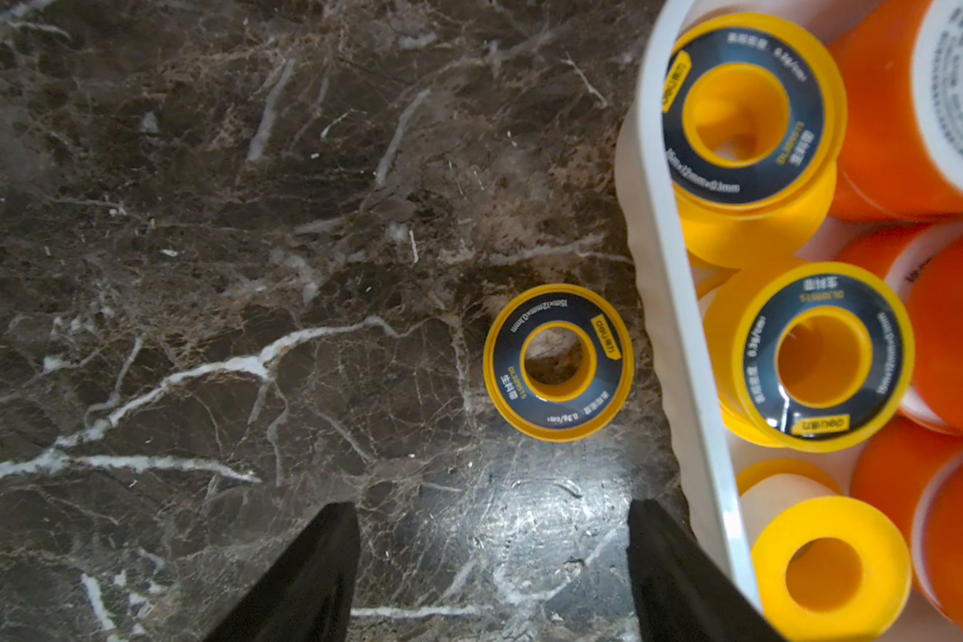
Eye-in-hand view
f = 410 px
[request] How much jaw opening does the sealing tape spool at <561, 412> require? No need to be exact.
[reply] roughly 0.06 m
